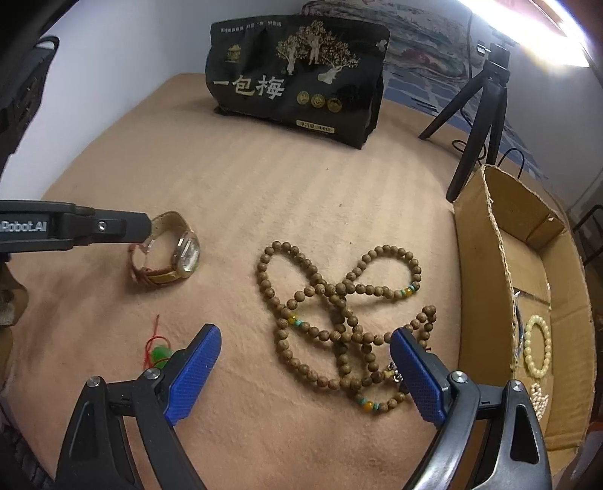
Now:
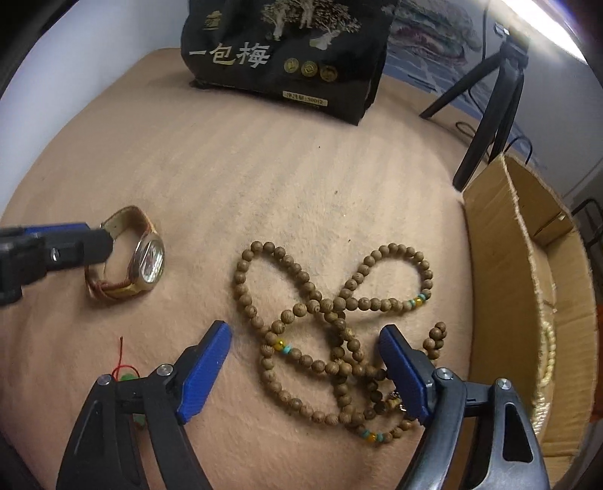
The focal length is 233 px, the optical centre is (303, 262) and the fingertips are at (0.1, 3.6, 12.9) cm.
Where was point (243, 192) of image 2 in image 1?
[265, 205]
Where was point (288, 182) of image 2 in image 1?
[301, 197]
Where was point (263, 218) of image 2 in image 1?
[281, 224]
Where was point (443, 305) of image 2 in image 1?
[431, 295]
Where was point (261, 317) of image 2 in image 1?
[278, 297]
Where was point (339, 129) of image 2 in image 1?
[345, 153]
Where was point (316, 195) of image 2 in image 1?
[324, 207]
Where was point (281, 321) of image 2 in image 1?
[294, 299]
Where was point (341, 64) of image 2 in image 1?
[344, 96]
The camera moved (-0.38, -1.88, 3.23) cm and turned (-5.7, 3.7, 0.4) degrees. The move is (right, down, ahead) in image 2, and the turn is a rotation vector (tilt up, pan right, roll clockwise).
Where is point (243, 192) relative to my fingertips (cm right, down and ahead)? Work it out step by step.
Match in image 1: (265, 205)
Lens distortion: too large to triangulate
Depth by eye ≈ 14.6 cm
Right of the camera ≈ -4.0 cm
Down from the camera ≈ -4.6 cm
From the fingertips = (right, down, depth) - fingertips = (-4.0, -4.6, 14.6) - (0.1, 3.6, 12.9) = (-4.1, -8.2, 1.7) cm
Between the fingers? no
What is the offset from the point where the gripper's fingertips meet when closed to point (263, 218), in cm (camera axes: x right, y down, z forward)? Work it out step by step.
Match in image 1: (281, 224)
Lens distortion: small
Corrected for the turn = (281, 224) rotated by (5.7, -3.7, -0.4) degrees = (265, 200)
Disparity in y = 200 - 218 = -18 px
Pixels from centre = 200 - 262 = -62 px
Depth = (focal length · move down - pixels from centre · move ahead) / disparity = (233 · (-1.88) - (-62) · 3.23) / (-18) = (-438.04 - (-200.26)) / (-18) = -237.78 / (-18) = 13.2 cm
Right of the camera = (x - centre x) · depth / focal length = (263 - 303) · 13.2 / 233 = -2.3 cm
Down from the camera = (y - centre y) · depth / focal length = (218 - 262) · 13.2 / 233 = -2.5 cm
From the fingertips = (right, down, depth) - fingertips = (-2.3, -2.5, 13.2) - (0.1, 3.6, 12.9) = (-2.4, -6.1, 0.3) cm
Between the fingers? no
